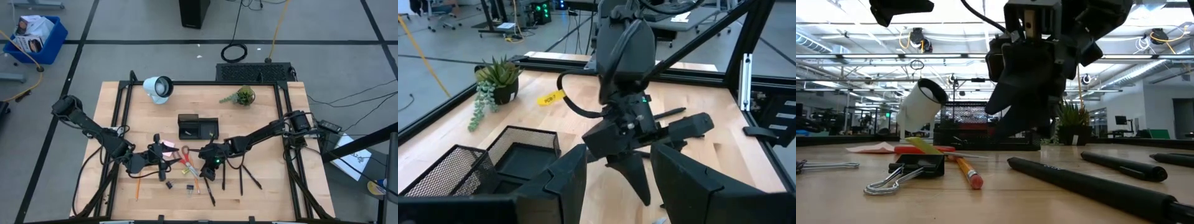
Say whether the black organizer seen at (x=516, y=152) is left of the gripper. Answer yes or no. Answer: yes
Which vertical adjustment, up or down in the camera picture, aims the jaws straight at the black organizer seen at (x=516, y=152)? Answer: down
How far does the camera sit from the black organizer seen at (x=516, y=152)? Round it. Answer: 15 inches
